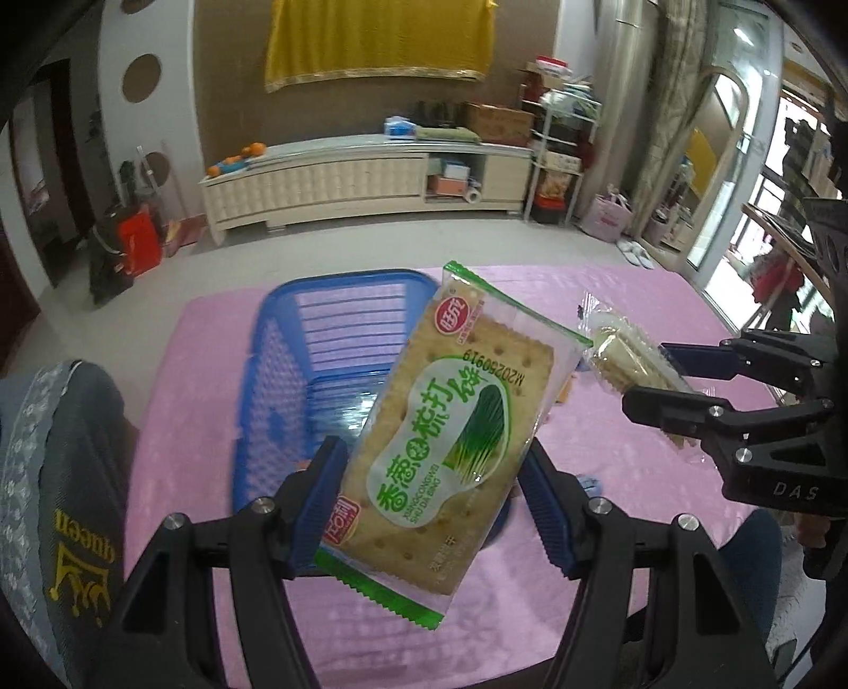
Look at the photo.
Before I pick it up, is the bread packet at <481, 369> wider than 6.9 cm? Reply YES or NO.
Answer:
NO
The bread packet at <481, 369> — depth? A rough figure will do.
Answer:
~11 cm
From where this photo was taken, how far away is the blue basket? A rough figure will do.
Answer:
~35 cm
